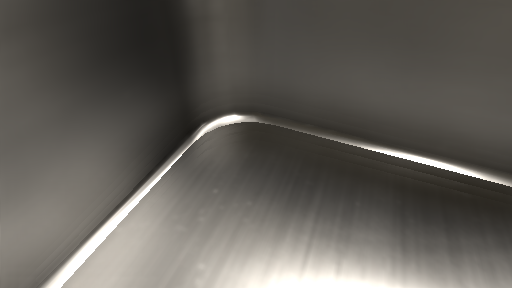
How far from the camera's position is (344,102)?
0.613ft

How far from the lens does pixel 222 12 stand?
17.3 cm

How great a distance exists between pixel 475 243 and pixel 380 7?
0.135m

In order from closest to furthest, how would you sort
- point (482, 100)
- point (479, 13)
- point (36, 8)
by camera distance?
point (36, 8), point (479, 13), point (482, 100)

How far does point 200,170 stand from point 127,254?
62mm

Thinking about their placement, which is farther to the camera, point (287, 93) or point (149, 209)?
point (287, 93)

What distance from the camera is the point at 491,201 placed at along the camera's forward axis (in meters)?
0.160

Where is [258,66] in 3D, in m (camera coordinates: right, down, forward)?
(0.002, -0.056, 0.195)

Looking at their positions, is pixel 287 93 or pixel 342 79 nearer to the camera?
pixel 342 79

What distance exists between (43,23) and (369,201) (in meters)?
0.173

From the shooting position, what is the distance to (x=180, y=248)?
0.132 metres

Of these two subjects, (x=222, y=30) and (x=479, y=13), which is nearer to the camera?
(x=479, y=13)

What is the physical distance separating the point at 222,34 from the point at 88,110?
0.100m

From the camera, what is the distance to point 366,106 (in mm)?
182

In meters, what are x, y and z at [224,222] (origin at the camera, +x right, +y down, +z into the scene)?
(-0.017, 0.042, 0.144)

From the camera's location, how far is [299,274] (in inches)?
4.90

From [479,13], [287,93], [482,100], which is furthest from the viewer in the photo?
[287,93]

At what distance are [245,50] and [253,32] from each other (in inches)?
0.53

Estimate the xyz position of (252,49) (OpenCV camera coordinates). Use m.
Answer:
(-0.002, -0.066, 0.189)

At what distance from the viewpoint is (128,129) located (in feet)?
0.467

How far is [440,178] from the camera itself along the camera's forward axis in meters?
0.173

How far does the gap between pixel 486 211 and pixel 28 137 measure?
0.744ft

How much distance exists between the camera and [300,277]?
0.123 metres
